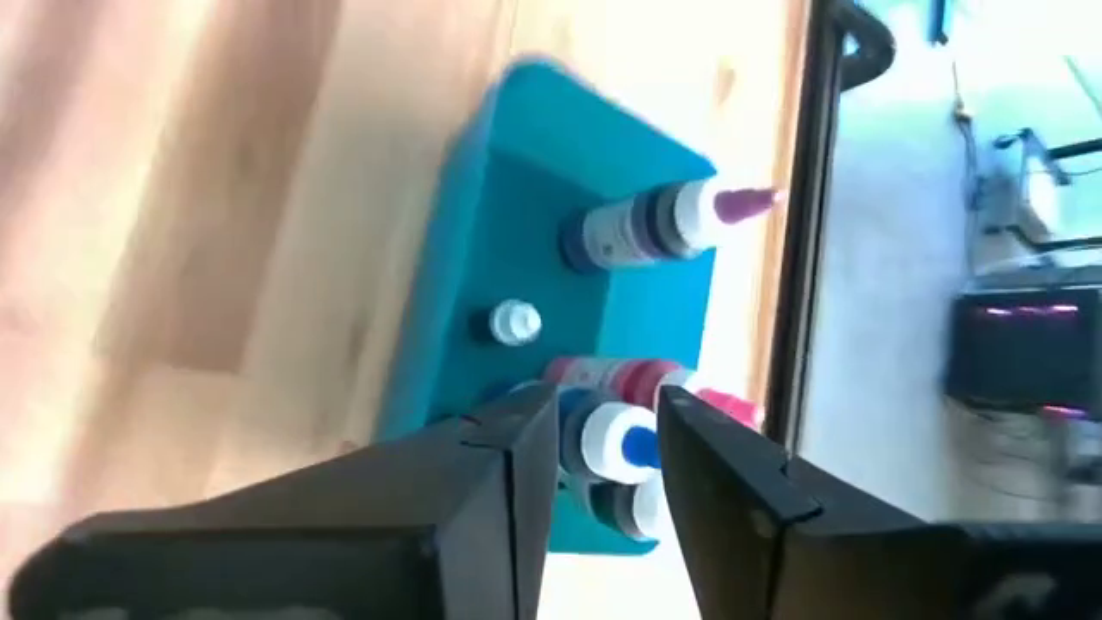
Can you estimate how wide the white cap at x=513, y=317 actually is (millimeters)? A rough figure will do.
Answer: around 23mm
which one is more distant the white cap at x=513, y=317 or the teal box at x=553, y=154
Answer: the teal box
